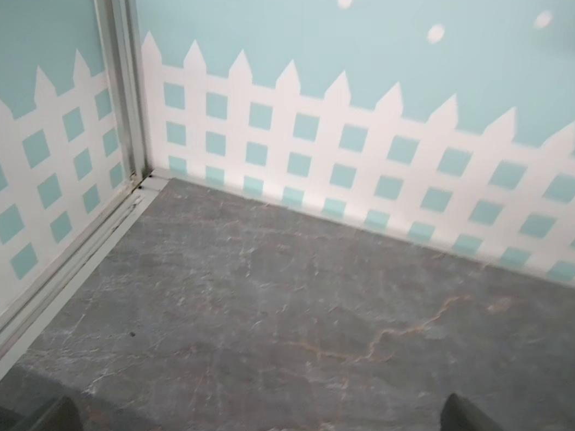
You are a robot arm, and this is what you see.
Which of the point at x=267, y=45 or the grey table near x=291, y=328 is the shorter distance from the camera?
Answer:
grey table near x=291, y=328
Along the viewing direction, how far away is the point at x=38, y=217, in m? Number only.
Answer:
0.403
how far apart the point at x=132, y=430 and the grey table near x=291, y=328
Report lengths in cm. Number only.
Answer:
16.1
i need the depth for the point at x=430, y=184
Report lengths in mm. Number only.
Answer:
480
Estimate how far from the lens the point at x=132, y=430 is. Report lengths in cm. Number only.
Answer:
24.7
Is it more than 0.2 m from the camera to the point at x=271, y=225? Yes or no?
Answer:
Yes
